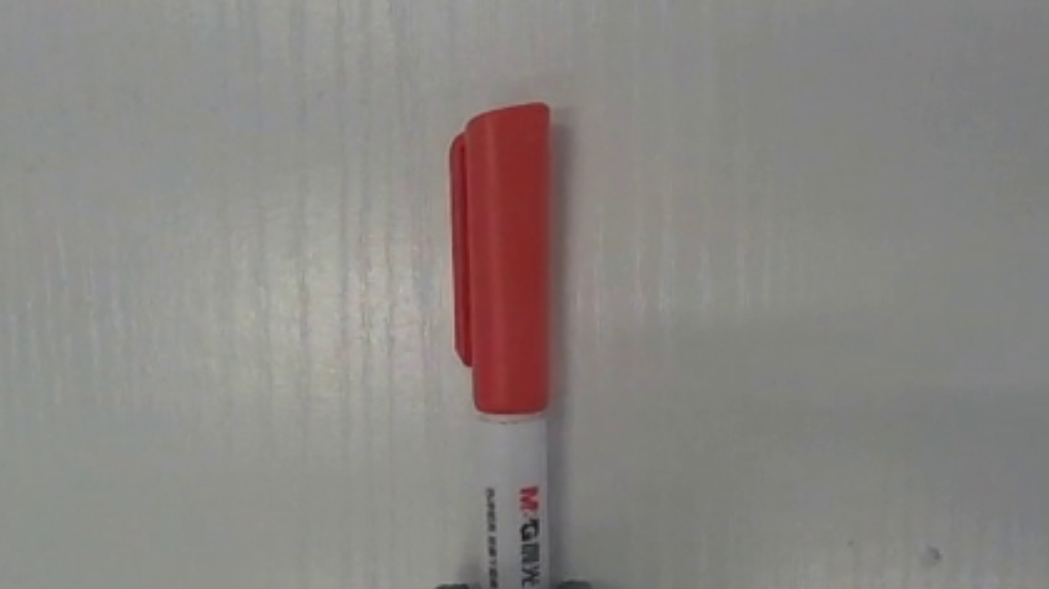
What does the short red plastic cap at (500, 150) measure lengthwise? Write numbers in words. four centimetres
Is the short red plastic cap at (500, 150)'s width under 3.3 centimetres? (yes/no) yes
